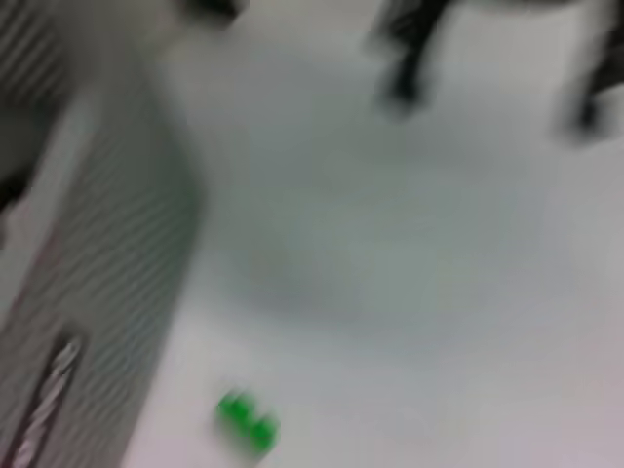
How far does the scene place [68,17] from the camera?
0.18 meters

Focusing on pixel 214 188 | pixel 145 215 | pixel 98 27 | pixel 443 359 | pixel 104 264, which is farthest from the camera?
pixel 214 188

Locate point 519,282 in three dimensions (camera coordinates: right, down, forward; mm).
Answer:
(118, 25, 332)

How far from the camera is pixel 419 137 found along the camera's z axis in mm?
383

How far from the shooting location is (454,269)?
337 mm

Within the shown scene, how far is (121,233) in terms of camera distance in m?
0.25

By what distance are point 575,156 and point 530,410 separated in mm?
164

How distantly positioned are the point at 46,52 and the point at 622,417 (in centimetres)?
34.2

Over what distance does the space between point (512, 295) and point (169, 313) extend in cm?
18.7

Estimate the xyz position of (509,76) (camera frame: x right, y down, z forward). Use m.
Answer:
(0.138, -0.109, 0.406)

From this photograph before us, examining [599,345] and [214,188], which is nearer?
[599,345]

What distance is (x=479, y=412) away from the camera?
11.76 inches

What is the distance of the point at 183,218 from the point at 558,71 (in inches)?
10.70

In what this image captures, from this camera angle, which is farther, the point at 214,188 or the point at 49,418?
the point at 214,188

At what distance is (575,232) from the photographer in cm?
34.5

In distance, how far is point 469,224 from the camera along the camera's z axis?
35.0cm

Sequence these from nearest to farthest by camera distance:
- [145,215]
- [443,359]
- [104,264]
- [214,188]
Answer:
[104,264]
[145,215]
[443,359]
[214,188]

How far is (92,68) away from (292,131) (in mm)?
203

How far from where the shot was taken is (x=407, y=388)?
0.31 metres

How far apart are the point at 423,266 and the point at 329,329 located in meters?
0.07

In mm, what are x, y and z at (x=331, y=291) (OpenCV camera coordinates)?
(14, 30, 333)

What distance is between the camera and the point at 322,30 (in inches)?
17.14

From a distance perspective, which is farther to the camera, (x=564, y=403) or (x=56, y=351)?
(x=564, y=403)
